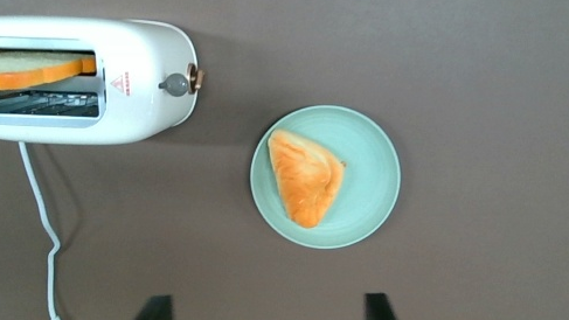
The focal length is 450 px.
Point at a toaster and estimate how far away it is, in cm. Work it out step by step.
Location: (138, 94)
Opposite edges: (71, 142), (74, 17)
Apparent size = √((74 − 71)² + (142 − 17)²) = 125 px
Physical size ≈ 12.7 cm
Depth = focal length × physical size / apparent size = 450 × 12.7 / 125 = 45.7 cm
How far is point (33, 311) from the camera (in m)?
0.689
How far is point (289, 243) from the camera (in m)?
0.645
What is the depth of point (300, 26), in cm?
58.3
